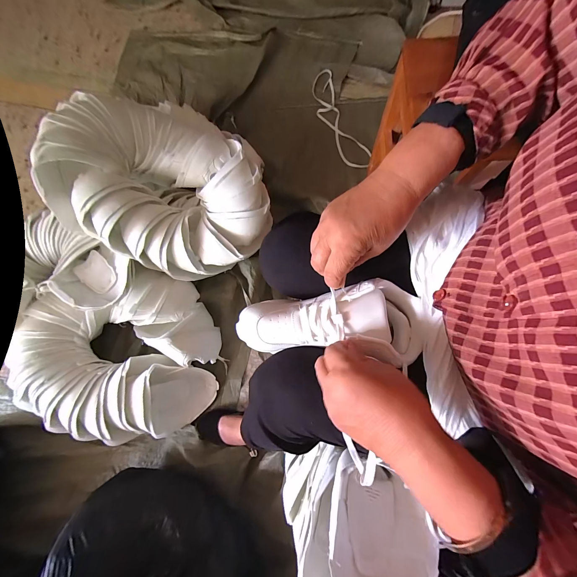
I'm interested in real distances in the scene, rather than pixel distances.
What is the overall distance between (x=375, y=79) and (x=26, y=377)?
1.43m

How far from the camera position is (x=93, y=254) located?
2.378 ft

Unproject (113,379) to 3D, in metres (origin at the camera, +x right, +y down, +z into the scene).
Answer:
(-0.450, 0.234, 0.691)

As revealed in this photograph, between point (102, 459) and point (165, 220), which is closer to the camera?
point (165, 220)

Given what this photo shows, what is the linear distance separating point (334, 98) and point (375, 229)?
0.98m

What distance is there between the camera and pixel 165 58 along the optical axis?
3.556ft

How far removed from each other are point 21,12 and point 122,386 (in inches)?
70.50

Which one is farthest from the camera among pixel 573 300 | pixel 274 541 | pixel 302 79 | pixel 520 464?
pixel 302 79

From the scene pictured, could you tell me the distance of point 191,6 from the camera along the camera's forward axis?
44.42 inches

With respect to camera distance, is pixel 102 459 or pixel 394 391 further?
pixel 102 459

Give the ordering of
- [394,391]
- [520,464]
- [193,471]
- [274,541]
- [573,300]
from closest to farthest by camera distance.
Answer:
[573,300]
[394,391]
[520,464]
[274,541]
[193,471]

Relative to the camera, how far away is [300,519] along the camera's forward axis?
46.2cm

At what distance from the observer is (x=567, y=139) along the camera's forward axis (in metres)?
0.17

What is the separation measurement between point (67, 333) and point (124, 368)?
0.19 m

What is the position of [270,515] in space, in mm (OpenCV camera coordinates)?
(-43, 550, 649)

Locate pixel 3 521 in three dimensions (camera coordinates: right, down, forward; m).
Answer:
(-0.769, 0.628, 0.726)

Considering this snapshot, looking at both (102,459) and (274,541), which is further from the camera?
(102,459)

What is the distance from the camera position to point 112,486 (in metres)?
0.63

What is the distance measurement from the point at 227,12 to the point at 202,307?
4.142 ft

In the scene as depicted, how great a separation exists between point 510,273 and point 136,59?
5.012 feet

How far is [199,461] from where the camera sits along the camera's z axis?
2.350ft

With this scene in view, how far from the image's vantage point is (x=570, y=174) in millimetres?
165

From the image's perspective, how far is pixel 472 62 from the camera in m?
0.25
